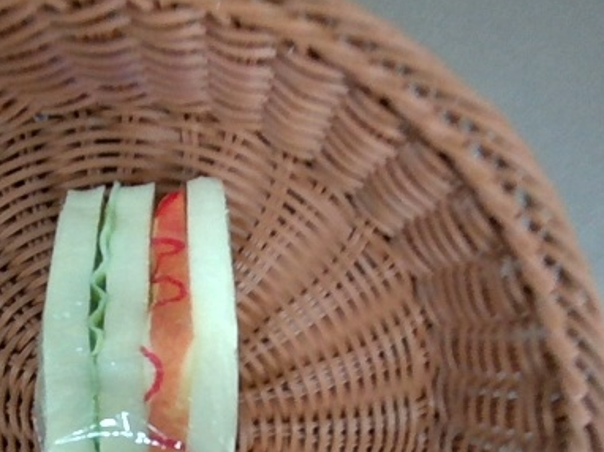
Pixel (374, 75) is 5.5 centimetres above the table.
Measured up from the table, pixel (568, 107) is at 0.0 centimetres.
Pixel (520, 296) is 5.0 centimetres above the table.
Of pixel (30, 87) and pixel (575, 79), pixel (30, 87) is higher.
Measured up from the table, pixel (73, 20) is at 4.5 centimetres.
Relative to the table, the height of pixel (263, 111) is 2.4 centimetres.
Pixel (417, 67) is 5.4 centimetres above the table.
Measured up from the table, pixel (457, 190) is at 4.7 centimetres.
